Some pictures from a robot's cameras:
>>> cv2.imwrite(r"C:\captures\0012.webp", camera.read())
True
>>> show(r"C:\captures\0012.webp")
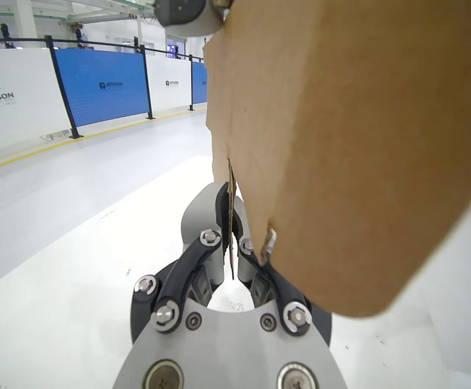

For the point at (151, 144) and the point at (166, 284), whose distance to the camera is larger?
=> point at (151, 144)
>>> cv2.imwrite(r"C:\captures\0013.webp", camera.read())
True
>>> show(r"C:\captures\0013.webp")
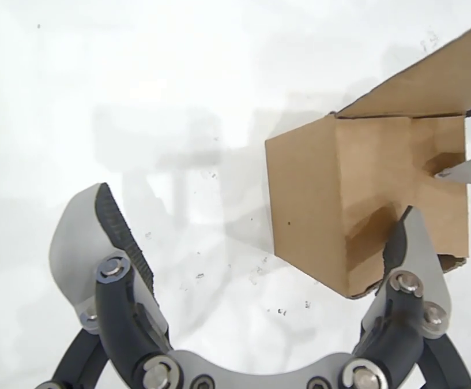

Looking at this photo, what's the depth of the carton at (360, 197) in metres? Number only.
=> 0.12
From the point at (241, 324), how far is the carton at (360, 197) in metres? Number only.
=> 0.12
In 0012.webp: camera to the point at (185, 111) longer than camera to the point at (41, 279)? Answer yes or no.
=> yes
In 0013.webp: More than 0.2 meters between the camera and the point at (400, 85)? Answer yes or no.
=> no
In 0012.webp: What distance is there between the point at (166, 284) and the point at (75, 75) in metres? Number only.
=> 3.21
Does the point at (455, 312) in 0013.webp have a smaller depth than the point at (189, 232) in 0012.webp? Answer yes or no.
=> no
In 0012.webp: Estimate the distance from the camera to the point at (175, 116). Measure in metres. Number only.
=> 3.82
